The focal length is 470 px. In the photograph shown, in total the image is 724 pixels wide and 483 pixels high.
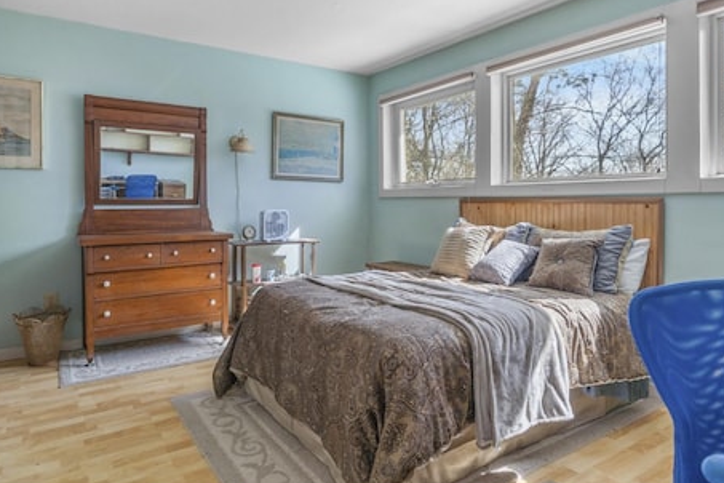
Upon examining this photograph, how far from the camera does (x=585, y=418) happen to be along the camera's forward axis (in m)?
2.47

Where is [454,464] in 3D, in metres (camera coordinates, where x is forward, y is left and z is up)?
(1.91, -0.36, -0.86)

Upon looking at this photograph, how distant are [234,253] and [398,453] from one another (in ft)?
9.86

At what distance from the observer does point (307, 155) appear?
464 cm

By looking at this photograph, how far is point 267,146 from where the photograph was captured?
14.4ft

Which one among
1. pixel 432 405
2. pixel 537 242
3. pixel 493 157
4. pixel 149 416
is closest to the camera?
pixel 432 405

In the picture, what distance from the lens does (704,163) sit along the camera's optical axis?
2606mm

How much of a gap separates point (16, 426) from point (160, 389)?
713 mm

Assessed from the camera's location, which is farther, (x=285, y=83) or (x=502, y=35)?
(x=285, y=83)

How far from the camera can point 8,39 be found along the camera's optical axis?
10.6 feet

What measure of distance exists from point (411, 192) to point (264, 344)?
253cm

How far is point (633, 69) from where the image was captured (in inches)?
119

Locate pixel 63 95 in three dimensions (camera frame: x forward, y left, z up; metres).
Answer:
(3.46, 2.30, 1.13)

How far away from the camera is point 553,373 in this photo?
6.90 feet

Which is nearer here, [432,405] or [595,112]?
[432,405]

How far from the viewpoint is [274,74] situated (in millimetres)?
4387

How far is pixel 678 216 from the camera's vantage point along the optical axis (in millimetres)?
2717

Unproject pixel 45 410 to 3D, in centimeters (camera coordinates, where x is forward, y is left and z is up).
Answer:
(257, 172, -90)

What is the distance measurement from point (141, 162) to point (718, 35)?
13.2 feet

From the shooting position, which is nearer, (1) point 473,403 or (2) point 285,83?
(1) point 473,403

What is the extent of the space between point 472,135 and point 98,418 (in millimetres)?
3385

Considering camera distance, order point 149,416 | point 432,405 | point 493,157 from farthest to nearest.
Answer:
1. point 493,157
2. point 149,416
3. point 432,405

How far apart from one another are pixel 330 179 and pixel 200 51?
172cm
